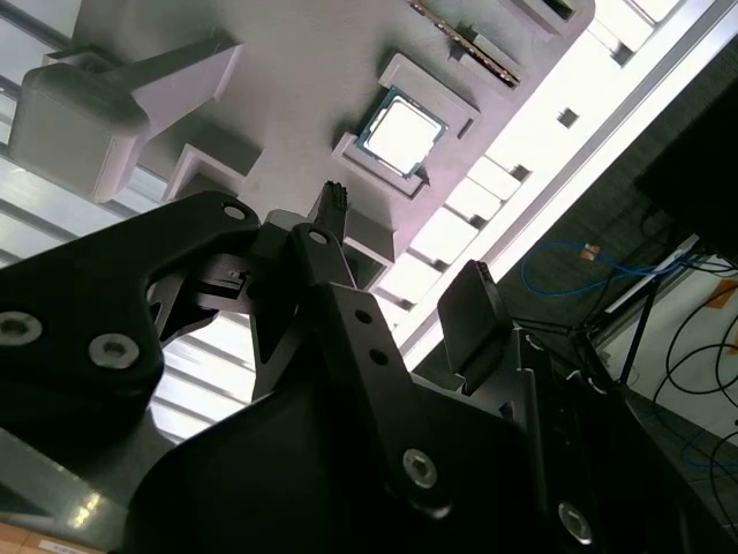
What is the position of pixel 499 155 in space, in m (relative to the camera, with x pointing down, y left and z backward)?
(-0.072, -0.079, -0.273)

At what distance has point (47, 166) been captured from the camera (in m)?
0.127

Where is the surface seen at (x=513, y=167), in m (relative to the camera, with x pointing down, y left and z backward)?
(-0.065, -0.089, -0.278)

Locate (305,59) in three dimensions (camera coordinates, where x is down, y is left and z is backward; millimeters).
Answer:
(-113, 33, -239)

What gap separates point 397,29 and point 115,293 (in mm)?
210

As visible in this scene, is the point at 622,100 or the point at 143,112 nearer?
the point at 143,112

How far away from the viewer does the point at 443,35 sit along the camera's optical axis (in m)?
0.232

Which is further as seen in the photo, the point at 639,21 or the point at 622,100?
the point at 622,100

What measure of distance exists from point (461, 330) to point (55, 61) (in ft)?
0.707

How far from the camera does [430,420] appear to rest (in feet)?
0.242

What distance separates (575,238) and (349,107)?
1.158 meters

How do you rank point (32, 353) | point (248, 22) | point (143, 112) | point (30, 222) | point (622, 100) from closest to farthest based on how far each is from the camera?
point (32, 353)
point (143, 112)
point (248, 22)
point (622, 100)
point (30, 222)

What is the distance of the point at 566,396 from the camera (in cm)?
10.1

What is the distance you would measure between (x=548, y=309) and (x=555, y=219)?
3.883ft

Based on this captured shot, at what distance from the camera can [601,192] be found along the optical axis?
1.177 m

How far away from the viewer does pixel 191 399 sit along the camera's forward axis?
39.0 cm

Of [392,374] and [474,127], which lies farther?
[474,127]

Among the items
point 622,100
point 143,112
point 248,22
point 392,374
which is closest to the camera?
point 392,374

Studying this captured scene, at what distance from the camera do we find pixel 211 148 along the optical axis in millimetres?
238

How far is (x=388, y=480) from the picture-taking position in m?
0.061

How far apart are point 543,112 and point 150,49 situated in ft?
0.713

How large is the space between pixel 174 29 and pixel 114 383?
0.759ft

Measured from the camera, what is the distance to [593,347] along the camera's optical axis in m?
1.208
